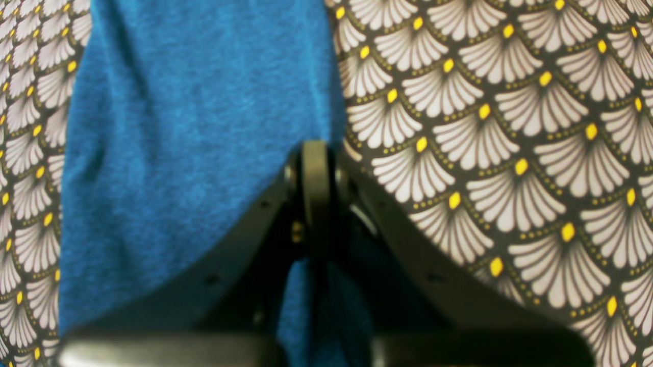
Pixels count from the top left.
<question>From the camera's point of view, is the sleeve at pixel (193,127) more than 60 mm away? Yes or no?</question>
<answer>yes</answer>
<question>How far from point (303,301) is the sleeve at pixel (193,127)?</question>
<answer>It comes to 96 mm.</answer>
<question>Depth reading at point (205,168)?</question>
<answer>Point (205,168) sits about 129 mm away.</answer>
